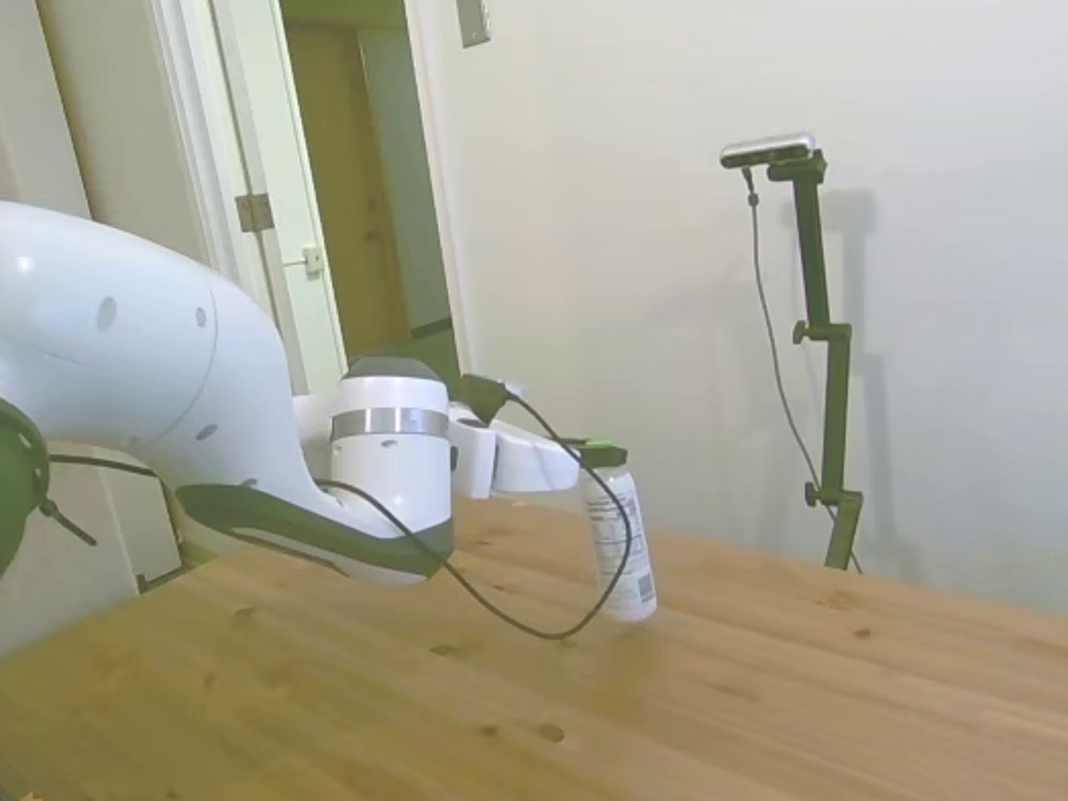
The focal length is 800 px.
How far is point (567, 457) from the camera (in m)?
0.713
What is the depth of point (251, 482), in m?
0.528
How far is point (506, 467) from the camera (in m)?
0.705
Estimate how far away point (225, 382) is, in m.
0.501
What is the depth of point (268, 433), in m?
0.517
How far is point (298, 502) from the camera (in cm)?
55.3
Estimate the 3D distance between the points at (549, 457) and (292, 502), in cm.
24.1
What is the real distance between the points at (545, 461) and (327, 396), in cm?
19.6
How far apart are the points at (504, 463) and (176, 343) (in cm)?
31.2
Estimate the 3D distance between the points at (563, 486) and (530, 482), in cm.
3.1
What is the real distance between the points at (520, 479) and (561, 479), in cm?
3.8
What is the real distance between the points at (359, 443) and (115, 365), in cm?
19.1
